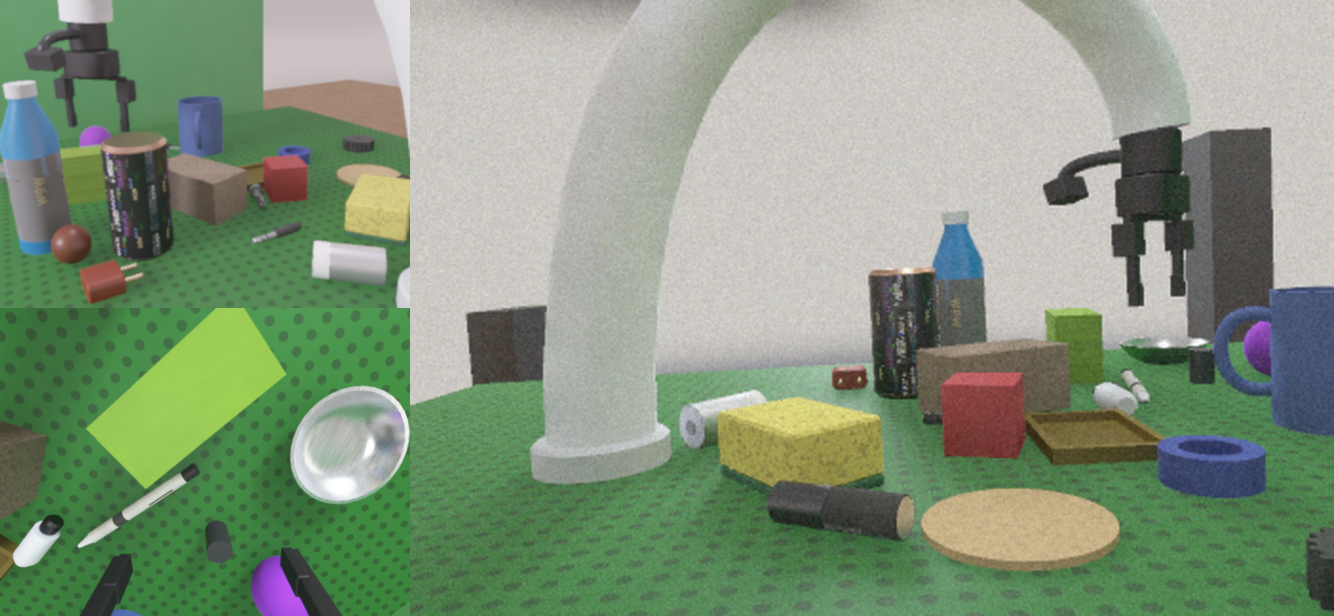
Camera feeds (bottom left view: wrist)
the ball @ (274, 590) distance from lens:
174 millimeters
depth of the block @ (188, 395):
107 millimeters
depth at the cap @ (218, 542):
174 millimeters
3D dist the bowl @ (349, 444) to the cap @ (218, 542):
143 millimeters
